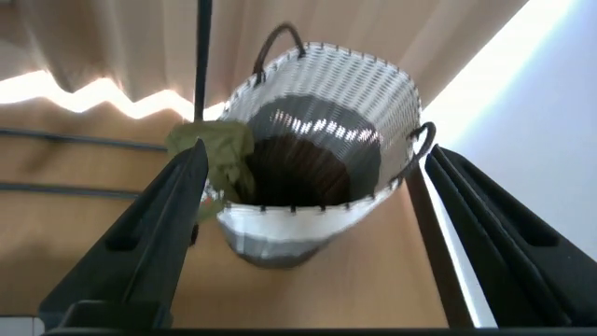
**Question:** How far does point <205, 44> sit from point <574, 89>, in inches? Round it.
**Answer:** 30 inches.

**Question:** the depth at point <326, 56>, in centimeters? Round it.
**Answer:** 62 centimeters.

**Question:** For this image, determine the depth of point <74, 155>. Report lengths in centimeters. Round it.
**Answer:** 79 centimeters.

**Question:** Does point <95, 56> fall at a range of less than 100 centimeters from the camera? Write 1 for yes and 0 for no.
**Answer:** 1

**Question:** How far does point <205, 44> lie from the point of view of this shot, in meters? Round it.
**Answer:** 0.54 meters.

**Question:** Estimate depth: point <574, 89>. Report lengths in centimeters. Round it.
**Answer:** 63 centimeters.

